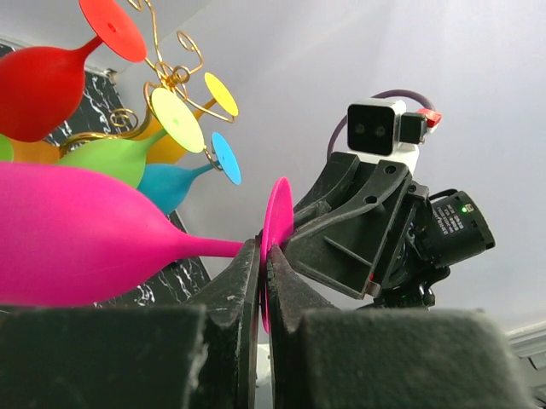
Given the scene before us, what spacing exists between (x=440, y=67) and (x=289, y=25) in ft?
1.152

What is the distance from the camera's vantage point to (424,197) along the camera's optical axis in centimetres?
24.0

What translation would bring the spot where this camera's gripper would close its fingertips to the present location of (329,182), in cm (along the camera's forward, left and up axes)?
(9.8, -4.8, 3.7)

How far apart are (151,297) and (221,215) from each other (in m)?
0.295

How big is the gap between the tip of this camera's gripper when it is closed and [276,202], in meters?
0.022

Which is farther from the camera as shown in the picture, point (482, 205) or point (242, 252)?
point (482, 205)

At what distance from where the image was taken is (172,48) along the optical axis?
0.894 meters

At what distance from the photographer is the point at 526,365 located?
0.703 m

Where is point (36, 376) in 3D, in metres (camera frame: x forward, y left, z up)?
(0.030, 0.021, -0.015)

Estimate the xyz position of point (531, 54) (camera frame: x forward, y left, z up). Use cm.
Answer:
(63.4, -50.7, 29.1)

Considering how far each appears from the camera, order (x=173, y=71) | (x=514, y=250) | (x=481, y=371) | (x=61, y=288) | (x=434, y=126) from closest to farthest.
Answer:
(x=481, y=371)
(x=61, y=288)
(x=434, y=126)
(x=173, y=71)
(x=514, y=250)

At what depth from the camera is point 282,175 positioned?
822 millimetres

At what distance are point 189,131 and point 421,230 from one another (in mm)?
247

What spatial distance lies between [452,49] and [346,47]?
0.214m

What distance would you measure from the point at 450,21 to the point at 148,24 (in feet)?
2.274

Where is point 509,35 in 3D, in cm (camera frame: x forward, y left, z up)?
(64.1, -47.1, 33.3)

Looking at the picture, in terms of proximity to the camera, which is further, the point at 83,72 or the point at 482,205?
the point at 482,205

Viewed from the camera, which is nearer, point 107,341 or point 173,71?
point 107,341

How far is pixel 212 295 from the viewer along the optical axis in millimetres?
86

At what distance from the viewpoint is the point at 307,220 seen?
0.213 metres

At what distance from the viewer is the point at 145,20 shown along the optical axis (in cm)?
80.9

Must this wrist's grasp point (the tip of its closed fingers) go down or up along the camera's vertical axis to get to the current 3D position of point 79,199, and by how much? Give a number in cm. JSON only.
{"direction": "up", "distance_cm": 2.2}

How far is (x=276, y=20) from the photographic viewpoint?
31.24 inches

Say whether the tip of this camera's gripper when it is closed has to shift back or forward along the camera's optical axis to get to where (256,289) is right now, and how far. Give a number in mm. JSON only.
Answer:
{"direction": "back", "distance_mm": 50}

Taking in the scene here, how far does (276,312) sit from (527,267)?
82.8 cm

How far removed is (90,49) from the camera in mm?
330

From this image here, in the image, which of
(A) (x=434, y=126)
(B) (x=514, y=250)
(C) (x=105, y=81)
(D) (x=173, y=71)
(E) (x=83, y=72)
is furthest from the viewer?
(C) (x=105, y=81)
